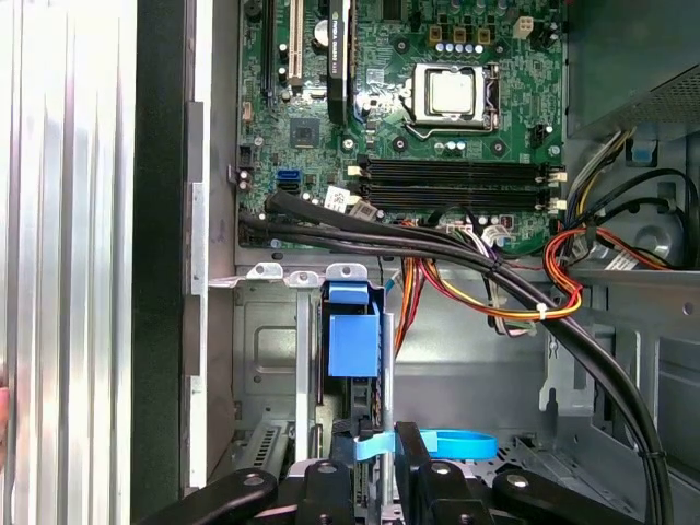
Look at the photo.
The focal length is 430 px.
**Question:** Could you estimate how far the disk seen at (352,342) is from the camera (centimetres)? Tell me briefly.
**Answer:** That's 18.1 cm.

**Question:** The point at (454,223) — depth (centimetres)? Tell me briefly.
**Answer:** Maybe 30.4 cm.

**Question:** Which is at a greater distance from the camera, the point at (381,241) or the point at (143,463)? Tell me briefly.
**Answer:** I think the point at (381,241).

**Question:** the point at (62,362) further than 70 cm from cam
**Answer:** no

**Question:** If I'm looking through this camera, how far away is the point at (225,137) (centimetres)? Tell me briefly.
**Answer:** 28.3 cm or so.

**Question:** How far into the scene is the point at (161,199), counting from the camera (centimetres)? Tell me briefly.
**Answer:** It's 16.1 cm away.

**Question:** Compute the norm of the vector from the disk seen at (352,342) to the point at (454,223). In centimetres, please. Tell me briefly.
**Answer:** Somewhere around 15.5 cm.

